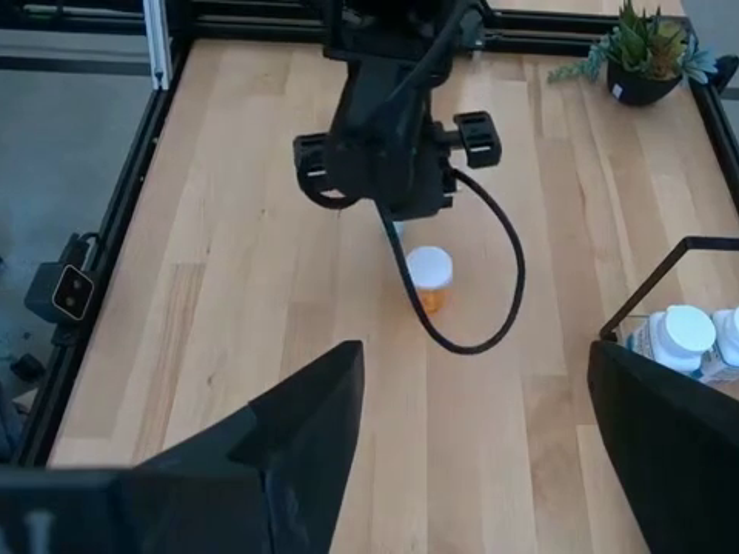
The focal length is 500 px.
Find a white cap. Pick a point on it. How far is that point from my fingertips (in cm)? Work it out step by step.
Where the fingertips would meet: pixel (474, 358), depth ≈ 10.9 cm
White cap: pixel (430, 260), depth ≈ 47.5 cm
Forward = object depth - fingertip depth = 47.5 - 10.9 = 36.6 cm
Right of the fingertips ≈ -0.6 cm
Down from the fingertips ≈ -3.0 cm
Total distance = sqrt(forward^2 + right^2 + down^2) = sqrt(36.6^2 + (-0.6)^2 + (-3.0)^2) = 36.7 cm
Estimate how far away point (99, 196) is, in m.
1.57
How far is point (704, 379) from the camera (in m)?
0.43
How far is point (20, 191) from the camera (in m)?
1.57
